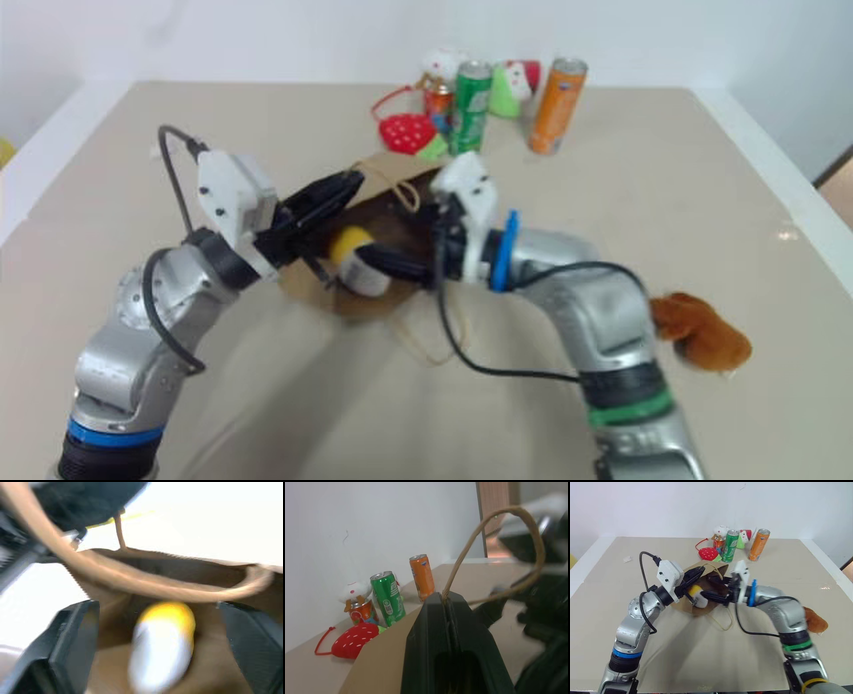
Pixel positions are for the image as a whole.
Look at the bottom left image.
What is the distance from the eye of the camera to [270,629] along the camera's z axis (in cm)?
6.5

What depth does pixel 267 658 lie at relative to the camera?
6.2 cm

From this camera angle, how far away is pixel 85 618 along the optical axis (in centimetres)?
7.5

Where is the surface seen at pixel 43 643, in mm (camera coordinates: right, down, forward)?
(-33, 19, 60)

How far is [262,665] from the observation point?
0.065 metres

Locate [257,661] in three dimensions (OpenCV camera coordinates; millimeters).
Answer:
(46, 29, 68)

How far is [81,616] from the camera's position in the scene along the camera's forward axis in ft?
0.235

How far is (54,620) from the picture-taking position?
0.069 metres

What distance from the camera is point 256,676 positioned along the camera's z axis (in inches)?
2.66

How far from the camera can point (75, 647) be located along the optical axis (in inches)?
2.47

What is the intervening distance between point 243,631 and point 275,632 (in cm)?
1.3
